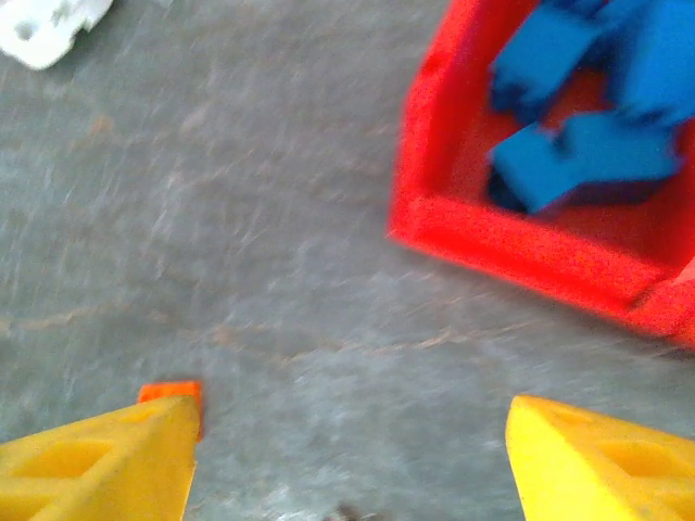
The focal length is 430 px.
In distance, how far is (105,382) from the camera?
0.245 meters

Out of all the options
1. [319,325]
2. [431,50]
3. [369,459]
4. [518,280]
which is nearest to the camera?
[431,50]

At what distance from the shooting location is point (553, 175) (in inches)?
6.55

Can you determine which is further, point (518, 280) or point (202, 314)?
point (202, 314)

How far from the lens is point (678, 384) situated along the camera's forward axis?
0.597 ft

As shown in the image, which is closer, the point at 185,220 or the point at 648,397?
the point at 648,397

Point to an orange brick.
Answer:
(168, 392)

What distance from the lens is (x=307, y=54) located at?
269 millimetres

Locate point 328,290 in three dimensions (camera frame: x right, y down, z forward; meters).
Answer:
(-0.013, 0.018, 0.228)

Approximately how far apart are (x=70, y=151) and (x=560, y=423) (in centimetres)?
33.9

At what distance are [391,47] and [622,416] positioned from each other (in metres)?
0.230

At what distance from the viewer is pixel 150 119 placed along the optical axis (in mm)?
286

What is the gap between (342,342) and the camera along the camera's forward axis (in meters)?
0.220

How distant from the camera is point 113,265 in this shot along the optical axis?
0.264 meters

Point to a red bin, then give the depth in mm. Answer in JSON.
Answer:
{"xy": [521, 244], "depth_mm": 172}

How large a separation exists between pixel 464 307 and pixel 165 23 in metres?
0.288

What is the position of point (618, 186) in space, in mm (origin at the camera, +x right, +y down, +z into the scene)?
(114, -30, 180)

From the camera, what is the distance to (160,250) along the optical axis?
0.259m

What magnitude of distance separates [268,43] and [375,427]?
9.61 inches
